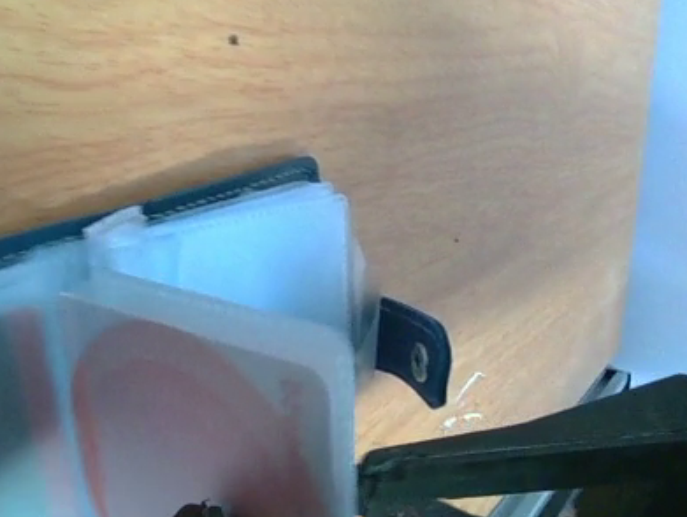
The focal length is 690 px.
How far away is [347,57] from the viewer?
18.7 centimetres

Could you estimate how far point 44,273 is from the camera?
0.108m

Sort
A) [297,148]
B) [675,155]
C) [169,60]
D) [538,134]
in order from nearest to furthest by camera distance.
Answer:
[169,60] → [297,148] → [538,134] → [675,155]

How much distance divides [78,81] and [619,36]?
41.9cm

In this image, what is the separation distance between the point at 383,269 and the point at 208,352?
132 mm

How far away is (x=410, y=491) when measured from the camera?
0.137 meters

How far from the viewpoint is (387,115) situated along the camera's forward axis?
210 mm

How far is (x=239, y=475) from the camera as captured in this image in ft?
0.301

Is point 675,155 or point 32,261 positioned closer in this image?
point 32,261

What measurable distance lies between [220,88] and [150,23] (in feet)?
0.073

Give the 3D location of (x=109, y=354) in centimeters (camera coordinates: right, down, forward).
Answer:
(-3.6, 1.5, 10.4)

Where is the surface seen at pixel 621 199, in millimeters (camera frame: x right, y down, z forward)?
(208, -44, 537)

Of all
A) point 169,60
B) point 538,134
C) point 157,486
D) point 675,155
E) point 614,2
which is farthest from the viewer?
point 675,155

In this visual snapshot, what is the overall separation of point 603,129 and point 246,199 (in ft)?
1.176

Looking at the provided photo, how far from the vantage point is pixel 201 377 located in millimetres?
93

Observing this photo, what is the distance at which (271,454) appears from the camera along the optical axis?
8.8 cm

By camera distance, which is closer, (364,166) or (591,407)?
(591,407)

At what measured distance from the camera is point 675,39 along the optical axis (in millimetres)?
593

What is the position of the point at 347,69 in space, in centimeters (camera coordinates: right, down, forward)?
(0.1, -5.0, 18.7)

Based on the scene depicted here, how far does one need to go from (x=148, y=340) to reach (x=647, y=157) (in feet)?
1.962

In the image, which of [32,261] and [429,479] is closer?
[32,261]

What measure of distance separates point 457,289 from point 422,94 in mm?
83

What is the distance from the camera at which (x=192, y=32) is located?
0.137 meters
